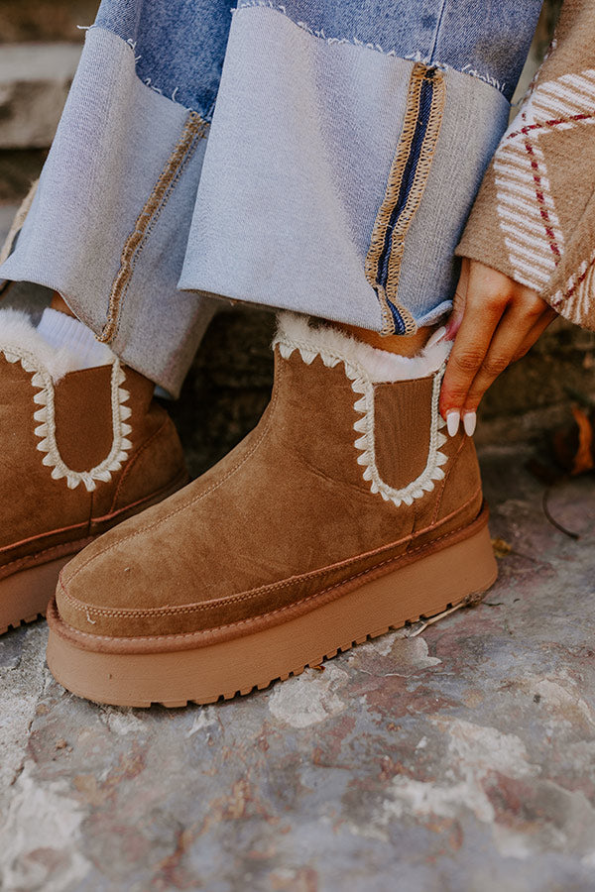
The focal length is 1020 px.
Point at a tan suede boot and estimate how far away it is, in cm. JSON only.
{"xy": [286, 536], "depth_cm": 59.0}
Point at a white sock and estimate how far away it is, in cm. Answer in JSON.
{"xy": [73, 339], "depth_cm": 63.7}
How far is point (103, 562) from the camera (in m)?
0.574
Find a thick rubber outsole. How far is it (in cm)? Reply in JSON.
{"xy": [274, 642], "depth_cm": 58.8}
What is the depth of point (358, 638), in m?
0.621
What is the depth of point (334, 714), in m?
0.563
